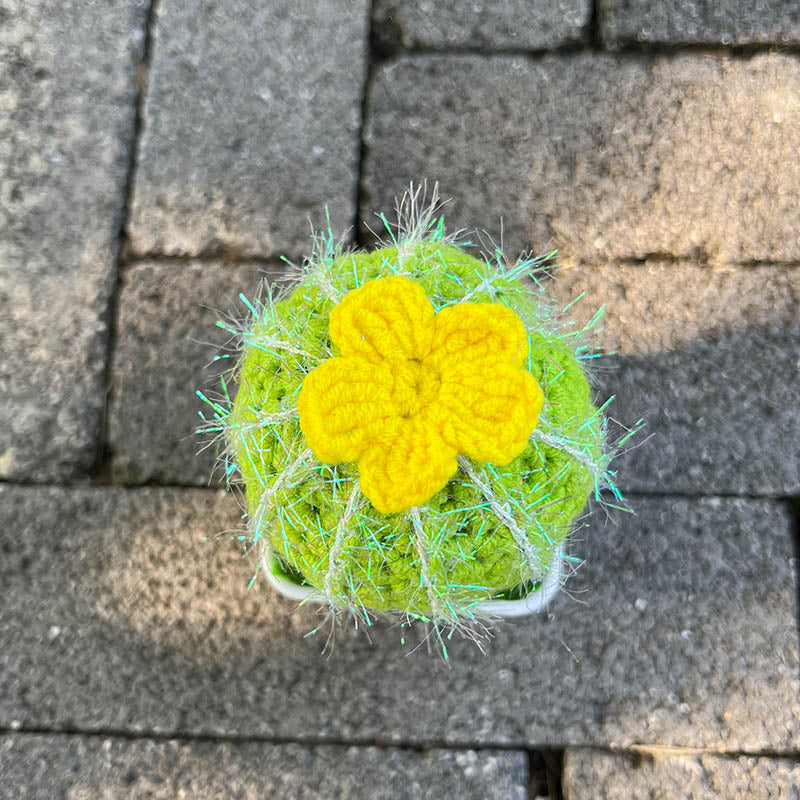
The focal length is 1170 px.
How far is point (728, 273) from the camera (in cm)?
48.5
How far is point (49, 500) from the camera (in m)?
0.480
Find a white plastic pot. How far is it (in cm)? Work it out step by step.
Location: (483, 607)
Endpoints: (270, 583), (552, 598)
Apparent size = √((552 − 270)² + (598 − 583)²) = 282 px
True size ≈ 9.9 cm
Depth = focal length × true size / apparent size = 1170 × 9.9 / 282 = 41.1 cm
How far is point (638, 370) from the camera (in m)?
0.476
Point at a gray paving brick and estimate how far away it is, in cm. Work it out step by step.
Location: (171, 366)
Endpoints: (141, 482), (193, 264)
Apparent size = √((193 − 141)² + (482 − 264)²) = 224 px
True size ≈ 9.3 cm
Depth = focal length × true size / apparent size = 1170 × 9.3 / 224 = 48.6 cm
